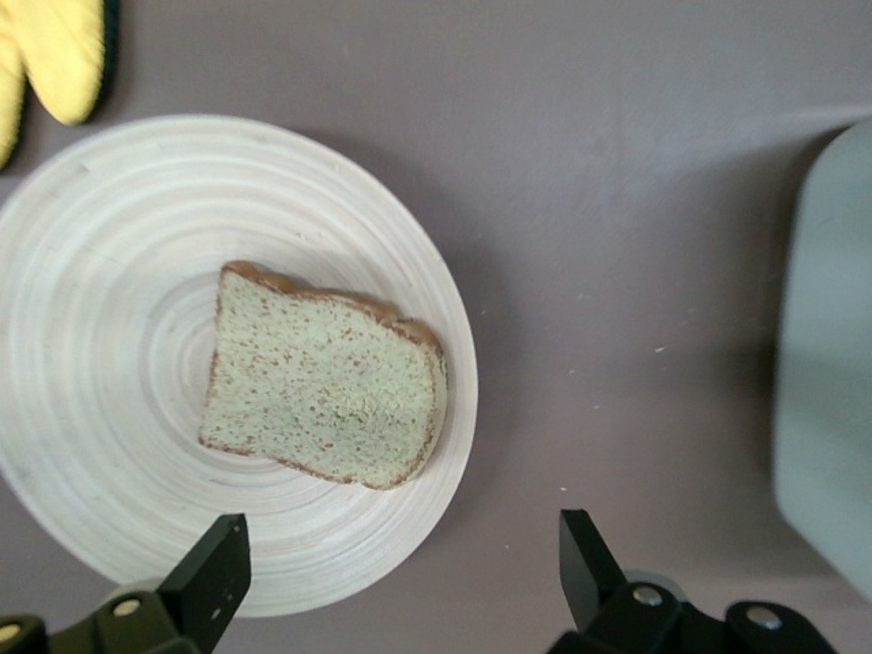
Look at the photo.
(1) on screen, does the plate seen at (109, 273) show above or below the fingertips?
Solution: In the photo, the plate seen at (109, 273) is above the fingertips.
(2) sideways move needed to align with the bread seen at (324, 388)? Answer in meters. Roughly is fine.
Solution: Roughly 0.05 m to the left.
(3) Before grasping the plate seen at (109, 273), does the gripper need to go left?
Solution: yes
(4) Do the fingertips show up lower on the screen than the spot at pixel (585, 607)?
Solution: No.
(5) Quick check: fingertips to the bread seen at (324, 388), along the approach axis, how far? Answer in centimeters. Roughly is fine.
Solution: The bread seen at (324, 388) is 15 cm ahead.
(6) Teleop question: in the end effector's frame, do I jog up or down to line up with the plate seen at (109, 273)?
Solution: Go up.
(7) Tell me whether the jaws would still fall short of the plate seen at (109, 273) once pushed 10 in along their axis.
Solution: no
